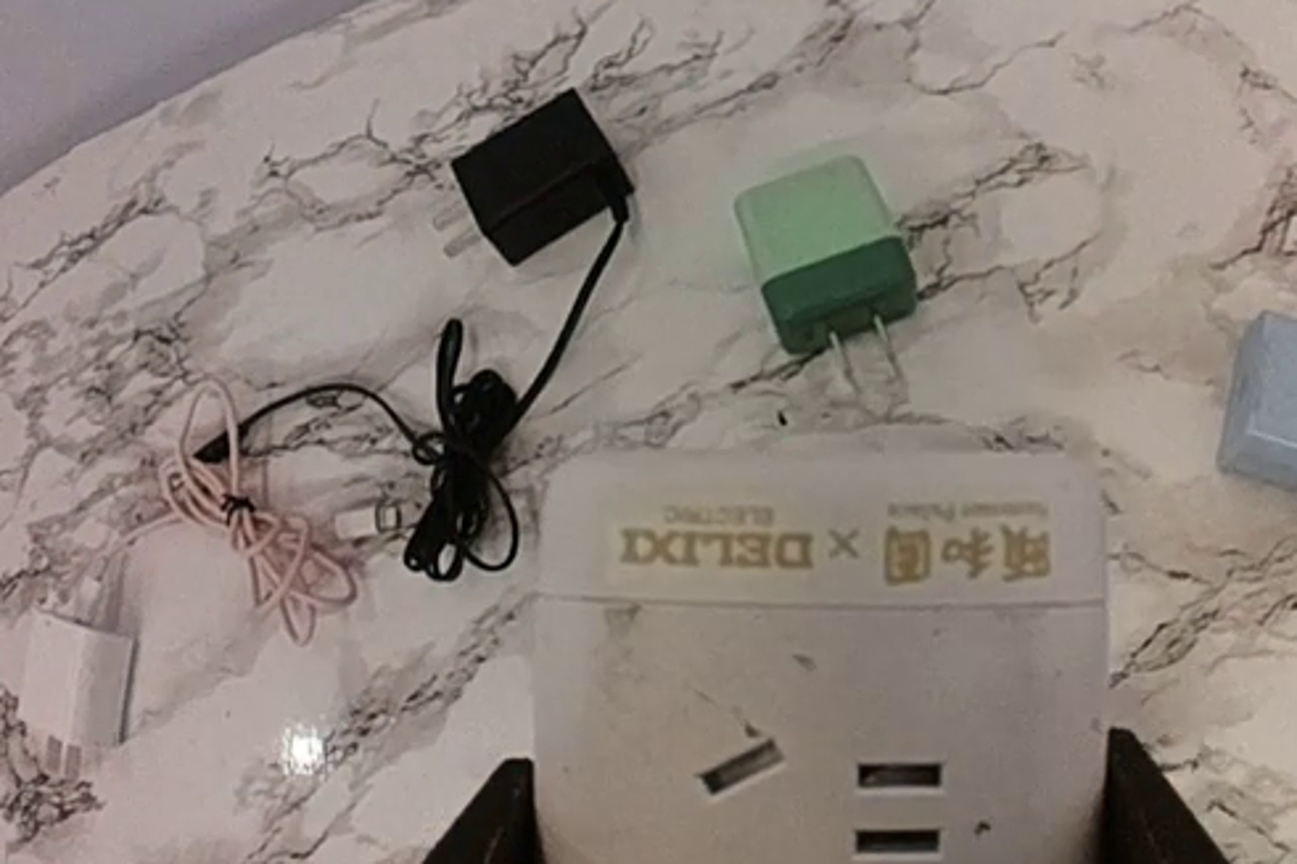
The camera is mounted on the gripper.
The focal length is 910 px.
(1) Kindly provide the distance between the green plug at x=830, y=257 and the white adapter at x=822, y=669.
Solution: 17.7 centimetres.
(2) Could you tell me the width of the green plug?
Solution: 4.0 centimetres.
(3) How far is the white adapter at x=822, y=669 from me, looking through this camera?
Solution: 7.6 centimetres.
